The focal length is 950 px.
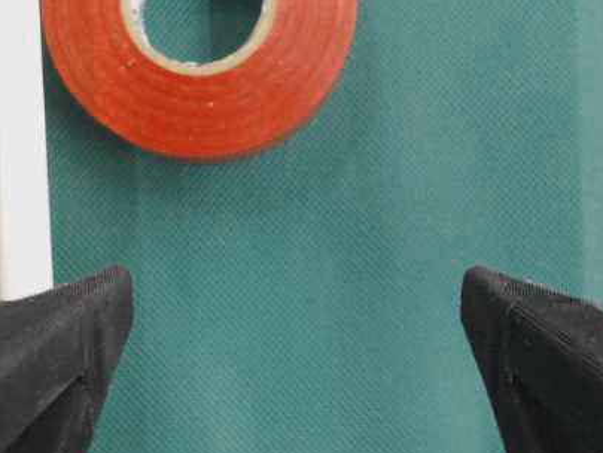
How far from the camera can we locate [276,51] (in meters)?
0.221

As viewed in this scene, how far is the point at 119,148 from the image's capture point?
0.782ft

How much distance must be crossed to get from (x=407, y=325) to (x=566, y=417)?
121mm

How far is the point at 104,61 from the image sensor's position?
0.721 ft

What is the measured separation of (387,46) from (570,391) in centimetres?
14.2

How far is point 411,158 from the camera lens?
241 millimetres

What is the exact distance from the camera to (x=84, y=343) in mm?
140

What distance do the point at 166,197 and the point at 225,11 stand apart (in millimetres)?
50

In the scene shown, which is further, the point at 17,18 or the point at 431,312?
the point at 431,312

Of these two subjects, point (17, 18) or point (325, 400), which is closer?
point (17, 18)

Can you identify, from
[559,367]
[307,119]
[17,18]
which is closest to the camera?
[559,367]

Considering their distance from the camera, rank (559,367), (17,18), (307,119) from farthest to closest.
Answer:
(307,119) → (17,18) → (559,367)

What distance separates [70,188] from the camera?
237mm

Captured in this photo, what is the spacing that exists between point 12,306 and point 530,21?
0.160 metres

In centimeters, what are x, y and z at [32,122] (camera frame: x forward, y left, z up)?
(19.5, 5.6, 2.1)

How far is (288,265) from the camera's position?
23.8cm

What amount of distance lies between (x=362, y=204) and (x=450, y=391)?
5.2 cm

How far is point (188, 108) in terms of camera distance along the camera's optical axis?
8.67 inches

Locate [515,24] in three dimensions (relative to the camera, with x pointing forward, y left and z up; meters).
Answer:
(0.243, -0.054, 0.051)

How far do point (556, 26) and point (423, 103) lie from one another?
0.128 ft

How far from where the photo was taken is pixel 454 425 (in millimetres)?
238

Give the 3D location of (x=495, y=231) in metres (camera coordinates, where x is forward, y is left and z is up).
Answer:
(0.240, -0.049, -0.001)

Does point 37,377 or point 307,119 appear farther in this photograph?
point 307,119
